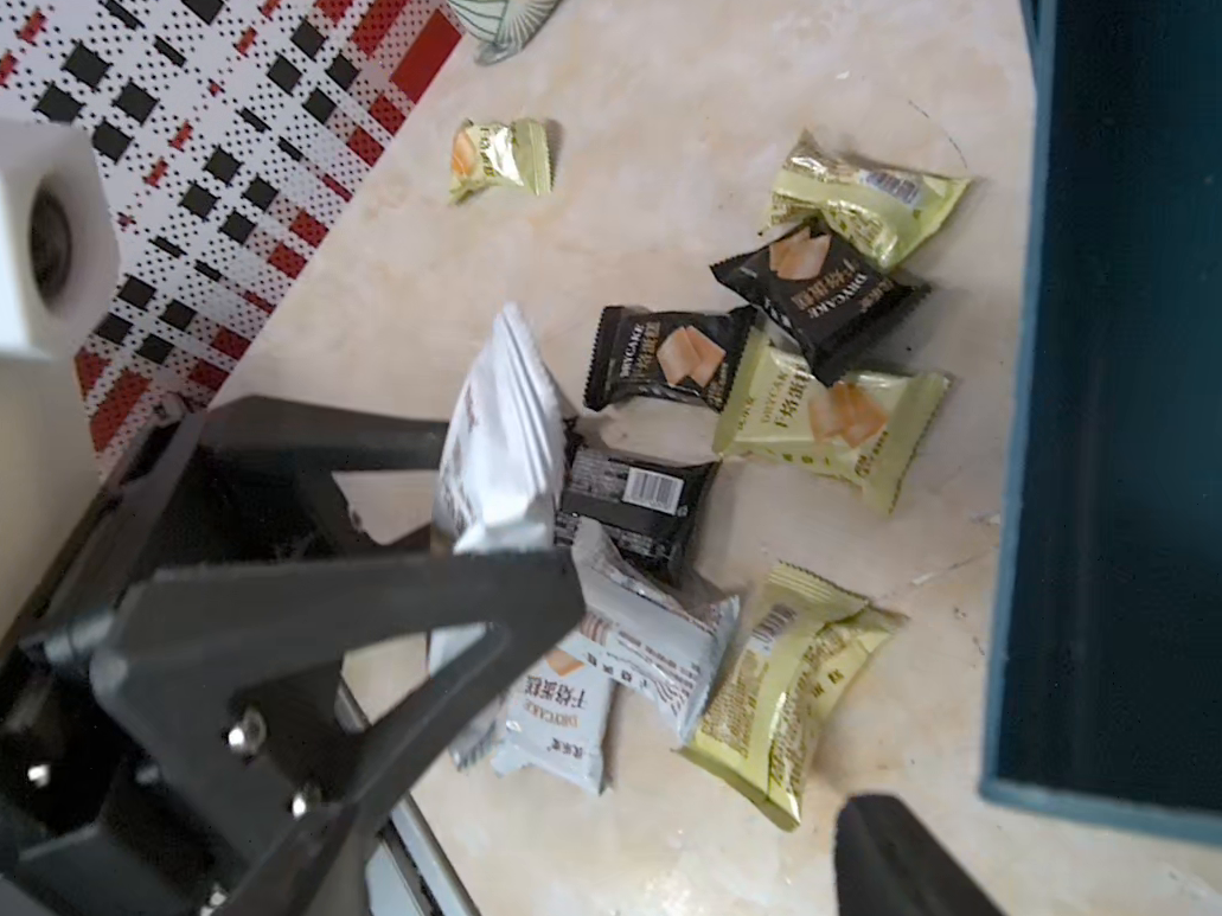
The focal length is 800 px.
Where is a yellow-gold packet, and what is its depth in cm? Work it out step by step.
Position in the image: (499, 148)
Edge pixels: (451, 161), (548, 157)
Size in the image = sqrt((548 - 451)**2 + (161 - 157)**2) = 97 px
Real size ~ 6.1 cm
Depth = focal length * real size / size in the image = 800 * 6.1 / 97 = 50.3 cm
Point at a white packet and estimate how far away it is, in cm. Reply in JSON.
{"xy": [640, 638], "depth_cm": 31.1}
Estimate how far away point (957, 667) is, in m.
0.277
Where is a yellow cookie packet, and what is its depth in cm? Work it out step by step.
Position in the image: (814, 627)
Edge pixels: (734, 787), (839, 587)
Size in the image = sqrt((839 - 734)**2 + (787 - 587)**2) = 226 px
Real size ~ 7.9 cm
Depth = focal length * real size / size in the image = 800 * 7.9 / 226 = 28.0 cm
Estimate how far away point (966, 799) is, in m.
0.262
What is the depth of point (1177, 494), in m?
0.130
